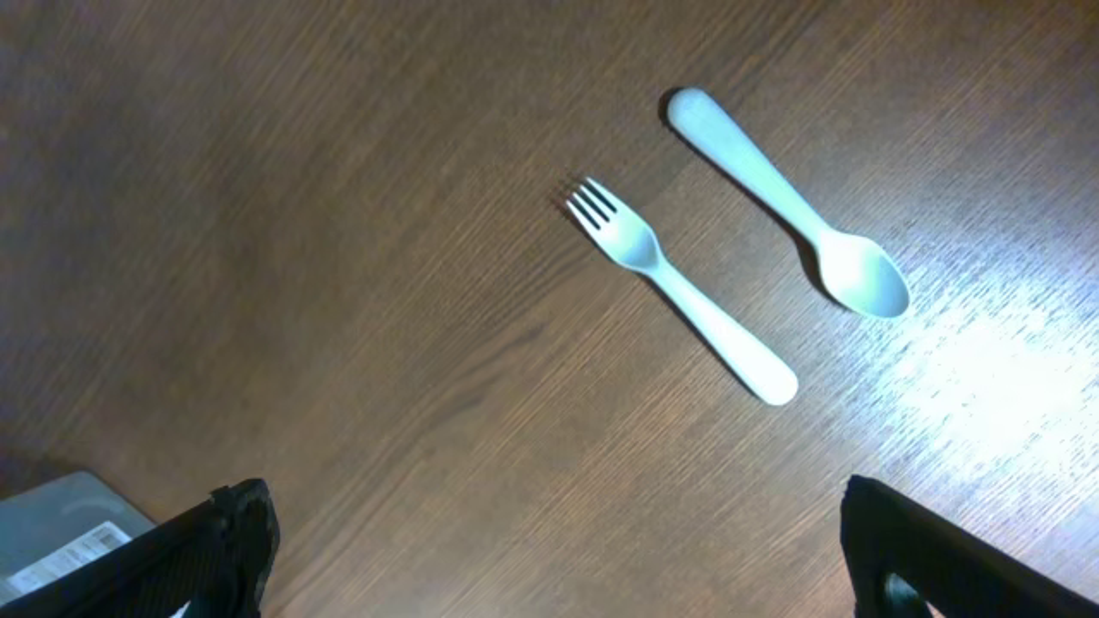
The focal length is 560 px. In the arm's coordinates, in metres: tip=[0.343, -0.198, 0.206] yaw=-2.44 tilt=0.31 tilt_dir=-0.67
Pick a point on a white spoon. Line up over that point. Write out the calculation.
White spoon: at (861, 273)
Going straight down, the gripper lands at: (572, 321)
Gap right in the image ≈ 0.150 m
Gap up in the image ≈ 0.027 m
Image right, in the arm's axes = (cos(yaw), sin(yaw)) = (cos(-2.44), sin(-2.44)) = (-0.764, -0.645)
Image up, in the arm's axes = (-sin(yaw), cos(yaw)) = (0.645, -0.764)
Move = gap right × image right + gap up × image up = 0.150 × (-0.764, -0.645) + 0.027 × (0.645, -0.764) = (-0.097, -0.117) m
New position = tip + move = (0.343, -0.198) + (-0.097, -0.117) = (0.246, -0.315) m
Length of the move = √((-0.097)² + (-0.117)²) = 0.152 m
Lined up before moving (within 0.02 m)? 0.152 ≥ 0.02, so no
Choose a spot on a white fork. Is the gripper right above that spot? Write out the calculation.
White fork: at (612, 224)
Going straight down, the gripper lands at: (572, 321)
Gap right in the image ≈ 0.021 m
Gap up in the image ≈ 0.053 m
Image right, in the arm's axes = (cos(yaw), sin(yaw)) = (cos(-2.44), sin(-2.44)) = (-0.764, -0.645)
Image up, in the arm's axes = (-sin(yaw), cos(yaw)) = (0.645, -0.764)
Move = gap right × image right + gap up × image up = 0.021 × (-0.764, -0.645) + 0.053 × (0.645, -0.764) = (0.018, -0.054) m
New position = tip + move = (0.343, -0.198) + (0.018, -0.054) = (0.361, -0.252) m
Length of the move = √(0.018² + (-0.054)²) = 0.057 m
Lined up (within 0.02 m)? 0.057 ≥ 0.02, so no
